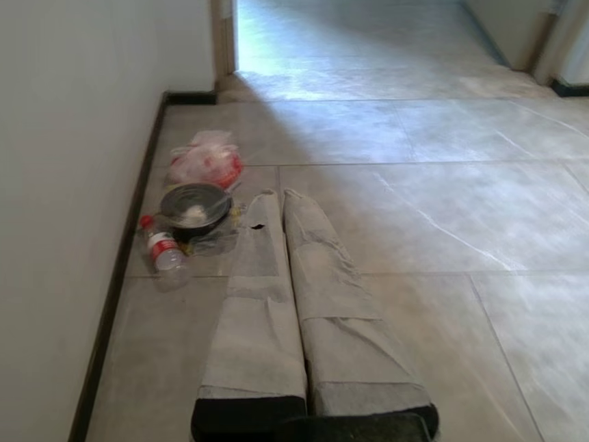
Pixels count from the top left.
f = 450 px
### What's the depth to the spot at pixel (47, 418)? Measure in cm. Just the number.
60.1

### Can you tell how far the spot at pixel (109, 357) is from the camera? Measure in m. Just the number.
0.809

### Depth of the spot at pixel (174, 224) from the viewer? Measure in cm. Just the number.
97.9

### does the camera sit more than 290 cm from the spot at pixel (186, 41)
no

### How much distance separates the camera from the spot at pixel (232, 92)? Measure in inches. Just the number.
62.6

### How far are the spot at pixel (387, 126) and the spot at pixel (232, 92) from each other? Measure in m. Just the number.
0.557

